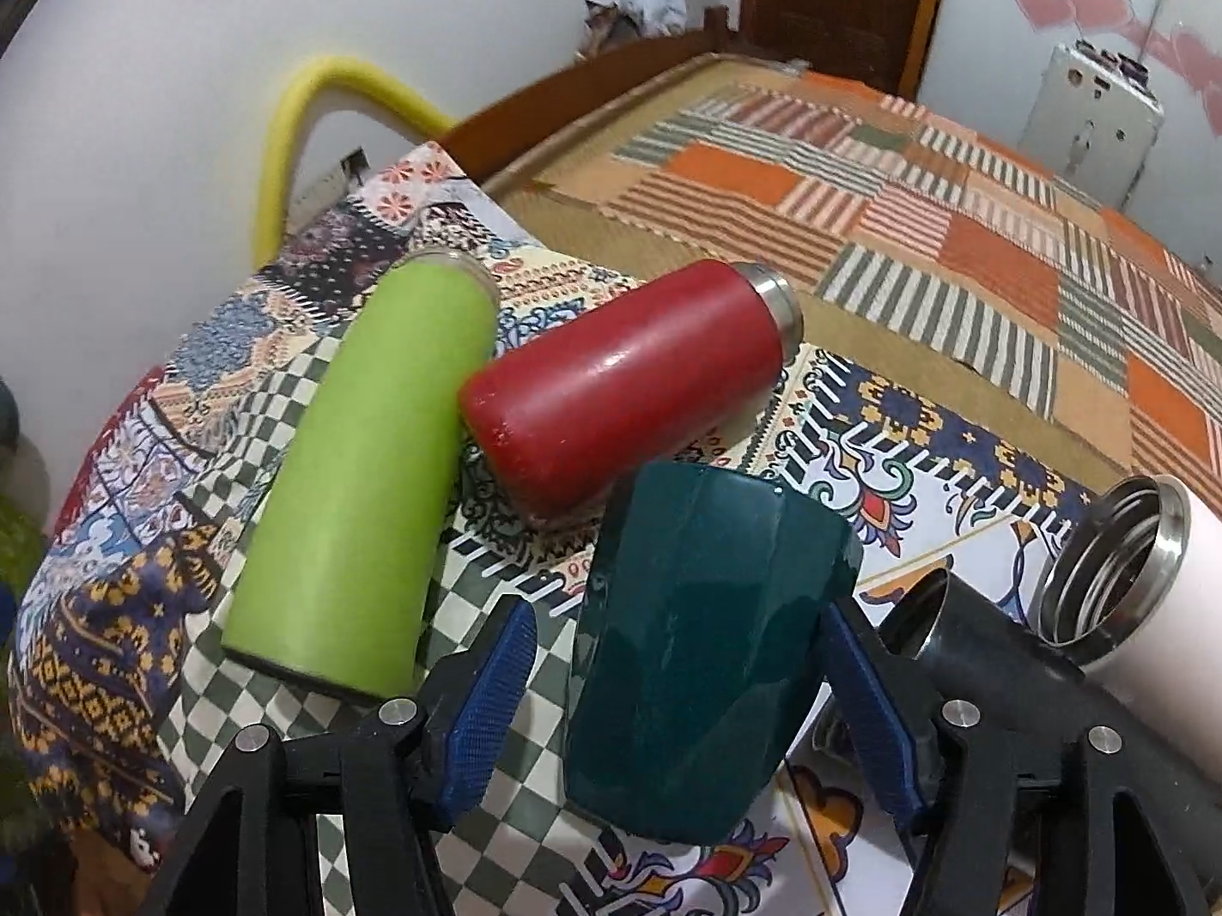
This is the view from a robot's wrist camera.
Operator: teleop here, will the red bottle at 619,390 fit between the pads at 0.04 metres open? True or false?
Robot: False
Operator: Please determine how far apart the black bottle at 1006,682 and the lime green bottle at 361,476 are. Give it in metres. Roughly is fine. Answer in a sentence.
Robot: A straight line from the black bottle at 1006,682 to the lime green bottle at 361,476 would be 0.18 metres long.
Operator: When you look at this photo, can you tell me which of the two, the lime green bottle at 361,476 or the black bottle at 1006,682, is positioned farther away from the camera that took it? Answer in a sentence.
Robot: Measured from the camera, the farther of the lime green bottle at 361,476 and the black bottle at 1006,682 is the lime green bottle.
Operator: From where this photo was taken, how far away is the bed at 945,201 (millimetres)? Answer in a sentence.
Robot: Along the camera's viewing axis, the bed at 945,201 is 634 millimetres out.
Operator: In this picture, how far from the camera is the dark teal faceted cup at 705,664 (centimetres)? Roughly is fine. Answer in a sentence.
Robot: The distance between the lens and the dark teal faceted cup at 705,664 is 11 centimetres.
